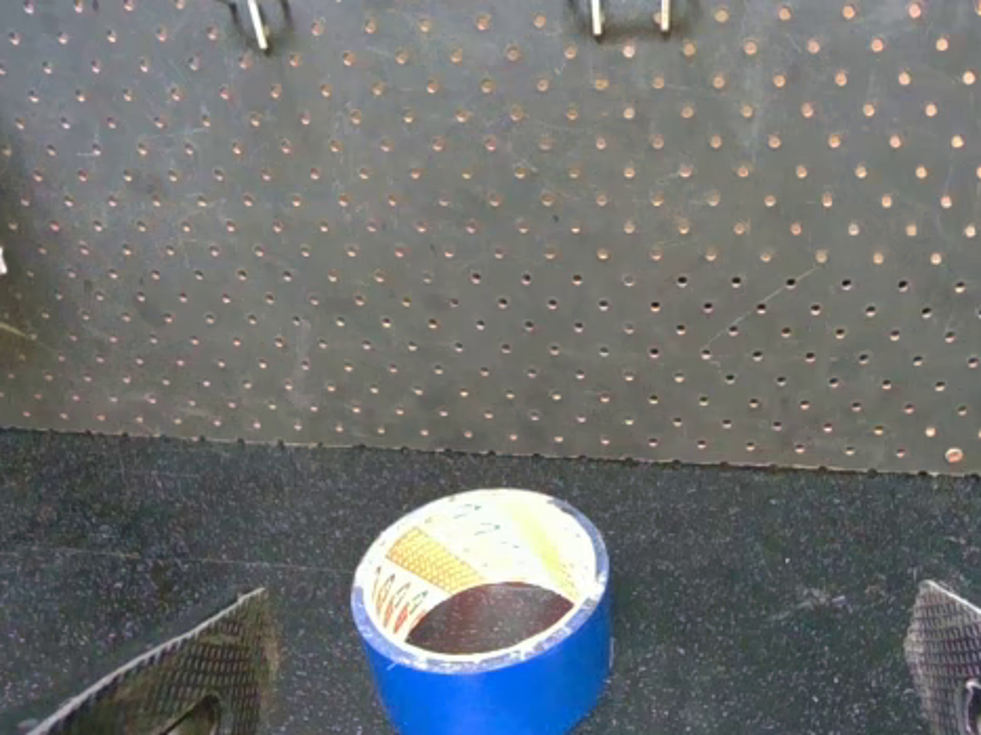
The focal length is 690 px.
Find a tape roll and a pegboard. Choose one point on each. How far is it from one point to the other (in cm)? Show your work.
Tape roll: pixel (482, 599), depth ≈ 29.9 cm
Pegboard: pixel (809, 234), depth ≈ 31.6 cm
Difference across the image ≈ 22.0 cm
Depth difference = 31.6 − 29.9 = 1.7 cm
Distance = √(difference across the image² + depth difference²) = √(22.0² + 1.7²) = 22.1 cm
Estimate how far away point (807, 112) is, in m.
0.294
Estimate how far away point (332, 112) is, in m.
0.323
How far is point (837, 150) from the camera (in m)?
0.299
